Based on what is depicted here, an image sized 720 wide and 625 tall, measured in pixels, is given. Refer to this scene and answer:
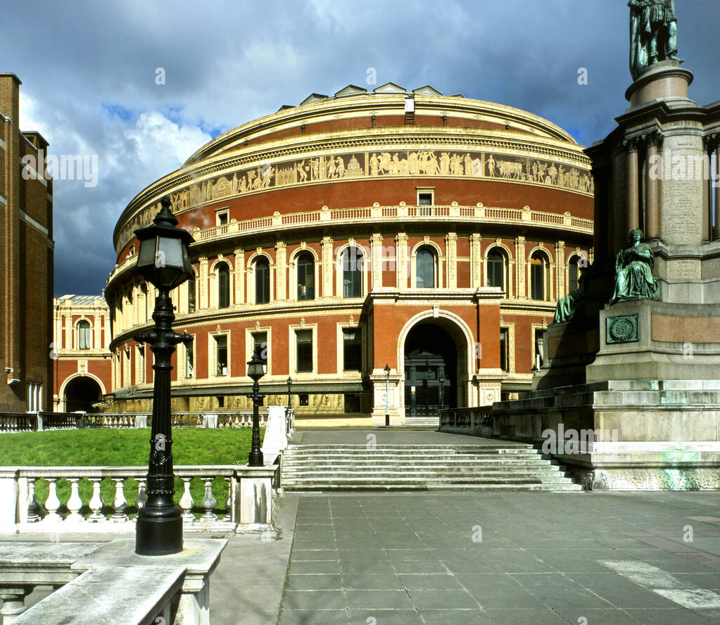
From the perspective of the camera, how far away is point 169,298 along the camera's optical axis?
615 centimetres

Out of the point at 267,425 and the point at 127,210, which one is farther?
the point at 127,210

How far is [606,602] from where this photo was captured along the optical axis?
658cm

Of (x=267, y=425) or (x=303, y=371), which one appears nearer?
(x=267, y=425)

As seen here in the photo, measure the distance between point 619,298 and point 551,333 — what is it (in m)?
3.98

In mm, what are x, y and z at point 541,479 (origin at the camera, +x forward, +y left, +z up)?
(16453, -4260, -3915)

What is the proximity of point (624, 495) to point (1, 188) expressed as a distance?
3301cm

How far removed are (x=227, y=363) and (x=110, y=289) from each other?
2152 cm

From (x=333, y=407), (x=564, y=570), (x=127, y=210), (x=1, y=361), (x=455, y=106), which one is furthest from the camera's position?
(x=127, y=210)

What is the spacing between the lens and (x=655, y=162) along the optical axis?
1729 cm

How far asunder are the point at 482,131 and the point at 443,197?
4851 millimetres

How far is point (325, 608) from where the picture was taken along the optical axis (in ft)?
21.3

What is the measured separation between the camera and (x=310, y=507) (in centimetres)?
1355

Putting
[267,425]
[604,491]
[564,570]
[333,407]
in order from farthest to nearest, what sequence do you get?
[333,407] → [267,425] → [604,491] → [564,570]

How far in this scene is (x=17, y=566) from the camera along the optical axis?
428 centimetres

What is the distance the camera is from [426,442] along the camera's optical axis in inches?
880

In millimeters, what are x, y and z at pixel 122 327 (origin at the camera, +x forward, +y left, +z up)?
(58544, 19685, -1240)

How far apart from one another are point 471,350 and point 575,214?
12932 mm

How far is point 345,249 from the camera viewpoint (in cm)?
4293

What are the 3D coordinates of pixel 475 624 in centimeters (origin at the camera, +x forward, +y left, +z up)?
(596, -97, -263)

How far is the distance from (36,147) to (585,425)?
3536 centimetres

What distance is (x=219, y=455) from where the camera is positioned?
2083 centimetres

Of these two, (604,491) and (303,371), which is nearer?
(604,491)
